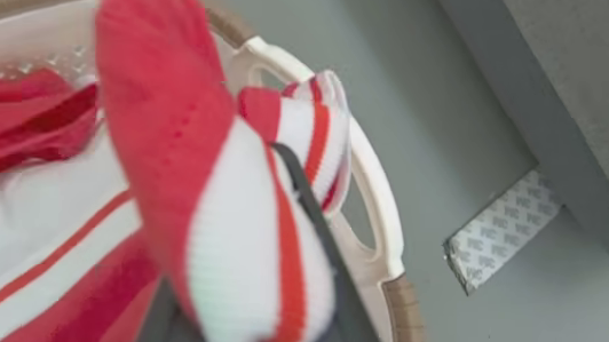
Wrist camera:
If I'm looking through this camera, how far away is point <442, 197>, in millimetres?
Roughly 453 millimetres
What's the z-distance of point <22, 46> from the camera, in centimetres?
Roughly 22 centimetres
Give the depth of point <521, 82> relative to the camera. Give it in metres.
Roughly 0.40 metres
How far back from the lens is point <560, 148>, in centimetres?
Roughly 41 centimetres
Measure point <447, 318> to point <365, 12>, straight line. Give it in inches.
Roughly 10 inches
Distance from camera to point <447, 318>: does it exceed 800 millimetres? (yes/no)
No
